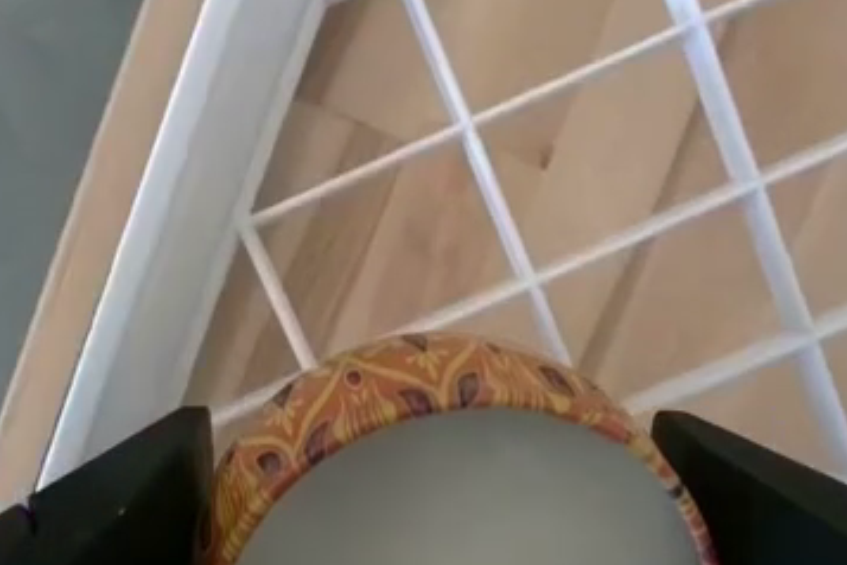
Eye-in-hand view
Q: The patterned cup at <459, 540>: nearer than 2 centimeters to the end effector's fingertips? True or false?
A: false
